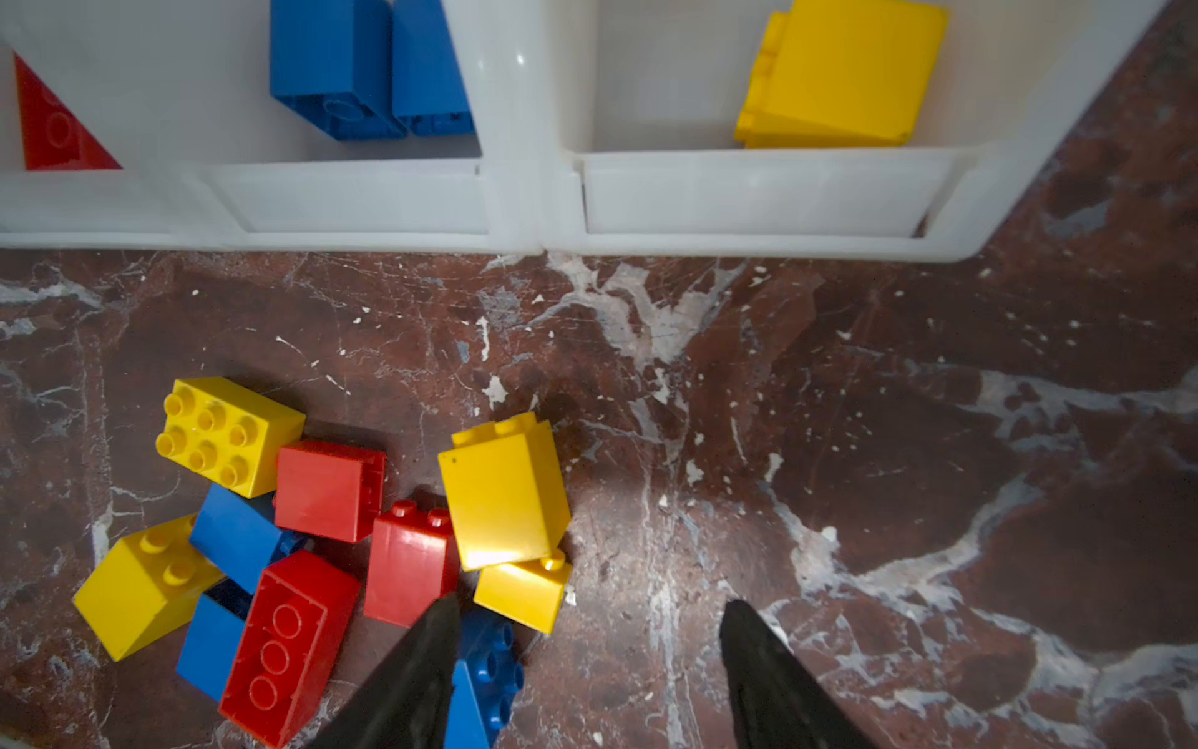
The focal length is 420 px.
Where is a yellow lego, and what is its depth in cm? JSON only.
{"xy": [226, 430], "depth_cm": 17.2}
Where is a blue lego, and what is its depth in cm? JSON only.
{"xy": [331, 37], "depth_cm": 13.8}
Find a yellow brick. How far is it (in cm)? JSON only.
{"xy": [501, 472], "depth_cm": 13.8}
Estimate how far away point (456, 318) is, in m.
0.172
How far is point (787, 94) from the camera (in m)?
0.115
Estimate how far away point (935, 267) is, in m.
0.141
